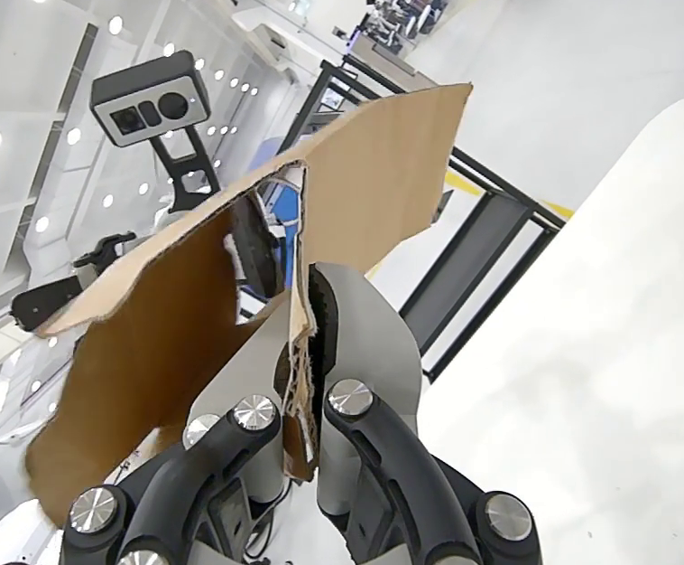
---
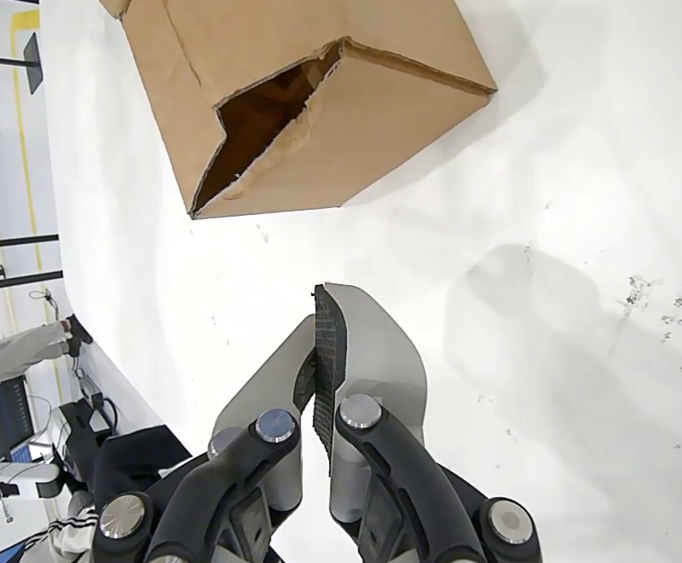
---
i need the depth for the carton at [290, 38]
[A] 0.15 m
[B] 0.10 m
B
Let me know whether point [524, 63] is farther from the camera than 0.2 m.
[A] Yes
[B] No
B
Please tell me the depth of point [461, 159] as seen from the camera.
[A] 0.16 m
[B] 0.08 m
A
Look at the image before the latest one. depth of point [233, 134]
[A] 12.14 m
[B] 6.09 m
B
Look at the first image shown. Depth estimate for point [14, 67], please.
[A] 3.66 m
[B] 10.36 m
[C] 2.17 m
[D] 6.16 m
A
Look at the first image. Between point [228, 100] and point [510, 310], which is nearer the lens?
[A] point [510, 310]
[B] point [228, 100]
A
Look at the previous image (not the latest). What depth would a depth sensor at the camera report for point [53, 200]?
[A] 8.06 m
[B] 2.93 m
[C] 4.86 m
C
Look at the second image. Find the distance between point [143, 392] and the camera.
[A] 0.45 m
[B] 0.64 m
A
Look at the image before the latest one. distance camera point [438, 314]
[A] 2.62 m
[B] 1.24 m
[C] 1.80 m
B
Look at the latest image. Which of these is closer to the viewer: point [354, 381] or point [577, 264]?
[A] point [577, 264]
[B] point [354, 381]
B
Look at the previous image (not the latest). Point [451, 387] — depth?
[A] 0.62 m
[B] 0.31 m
A
